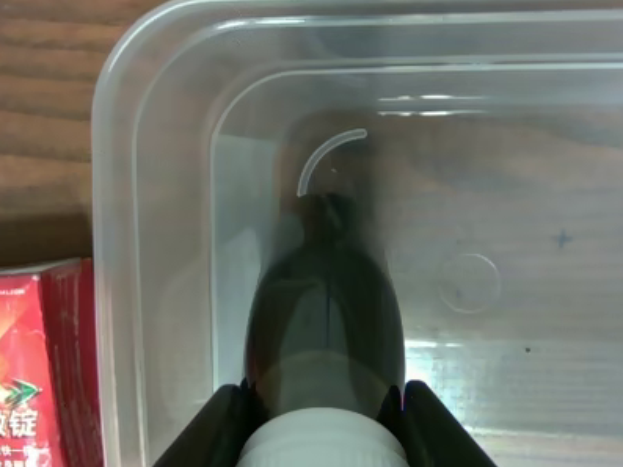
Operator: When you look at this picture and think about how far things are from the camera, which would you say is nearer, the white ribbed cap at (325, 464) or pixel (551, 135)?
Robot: The white ribbed cap at (325, 464).
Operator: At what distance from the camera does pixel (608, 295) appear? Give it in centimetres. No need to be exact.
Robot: 17 cm.
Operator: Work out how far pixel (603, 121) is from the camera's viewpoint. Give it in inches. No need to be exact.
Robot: 6 in.
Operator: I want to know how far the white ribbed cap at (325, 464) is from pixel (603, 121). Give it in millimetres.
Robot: 147 mm.
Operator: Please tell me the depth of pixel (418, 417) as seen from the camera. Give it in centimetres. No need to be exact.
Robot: 8 cm.
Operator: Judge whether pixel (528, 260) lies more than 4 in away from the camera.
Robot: Yes.
